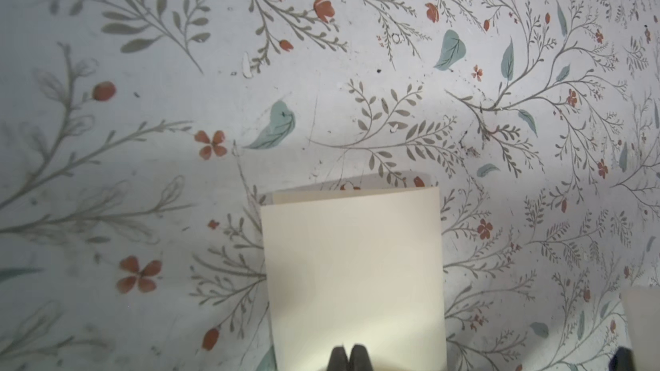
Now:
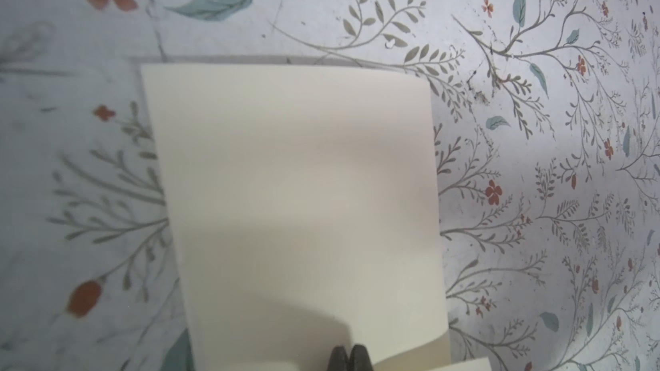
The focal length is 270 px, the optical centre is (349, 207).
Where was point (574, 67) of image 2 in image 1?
[565, 101]
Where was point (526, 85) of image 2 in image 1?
[515, 130]
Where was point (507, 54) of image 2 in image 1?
[496, 108]
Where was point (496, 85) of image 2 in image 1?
[486, 138]
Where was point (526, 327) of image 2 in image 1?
[516, 336]
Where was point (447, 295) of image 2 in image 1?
[445, 316]
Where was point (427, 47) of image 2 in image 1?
[424, 122]
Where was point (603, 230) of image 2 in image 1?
[596, 244]
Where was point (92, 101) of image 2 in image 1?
[207, 218]
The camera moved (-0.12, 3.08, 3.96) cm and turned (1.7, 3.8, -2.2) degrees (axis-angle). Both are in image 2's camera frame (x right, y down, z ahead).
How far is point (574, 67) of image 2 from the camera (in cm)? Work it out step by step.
In image 1: (565, 101)
Lens distortion: small, but non-square pixels can throw off triangulation
Depth by eye ≈ 21.5 cm
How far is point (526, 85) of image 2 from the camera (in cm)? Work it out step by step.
In image 1: (515, 130)
Lens distortion: small, but non-square pixels can throw off triangulation
Depth by eye ≈ 17.7 cm
